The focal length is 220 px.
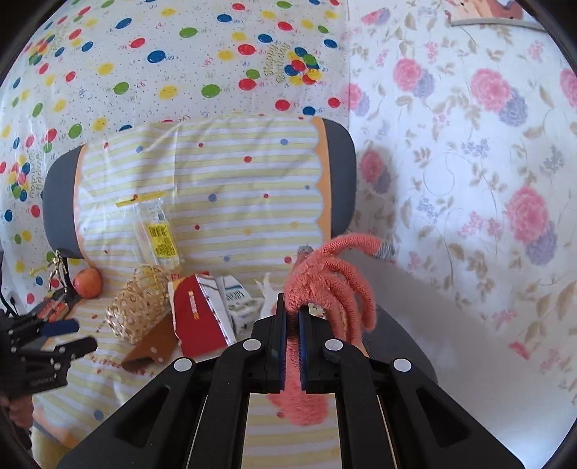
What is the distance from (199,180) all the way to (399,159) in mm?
518

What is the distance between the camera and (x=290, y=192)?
413 millimetres

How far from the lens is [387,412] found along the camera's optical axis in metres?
0.055

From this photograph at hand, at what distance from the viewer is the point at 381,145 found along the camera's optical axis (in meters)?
0.587

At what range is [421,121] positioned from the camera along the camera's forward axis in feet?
1.430

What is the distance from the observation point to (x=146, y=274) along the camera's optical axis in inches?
12.33

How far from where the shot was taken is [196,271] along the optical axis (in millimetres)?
409

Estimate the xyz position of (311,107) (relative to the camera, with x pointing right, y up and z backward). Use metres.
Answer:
(0.065, 0.447, -0.618)

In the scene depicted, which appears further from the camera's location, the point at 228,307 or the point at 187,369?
the point at 228,307

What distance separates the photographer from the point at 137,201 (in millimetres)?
315

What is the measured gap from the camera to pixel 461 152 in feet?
1.186

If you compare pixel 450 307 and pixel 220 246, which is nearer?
pixel 220 246

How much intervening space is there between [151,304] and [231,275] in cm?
17.6

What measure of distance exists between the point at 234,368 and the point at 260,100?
0.673 m

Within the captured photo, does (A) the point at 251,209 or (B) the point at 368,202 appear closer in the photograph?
(A) the point at 251,209

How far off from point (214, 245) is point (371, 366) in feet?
1.250

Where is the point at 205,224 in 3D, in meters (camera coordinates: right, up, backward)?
(-0.158, 0.040, -0.389)

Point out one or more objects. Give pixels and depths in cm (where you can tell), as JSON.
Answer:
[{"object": "orange knitted glove", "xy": [325, 275]}, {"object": "basket", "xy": [139, 306], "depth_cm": 26.1}, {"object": "red packet", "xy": [195, 318], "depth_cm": 29.9}]
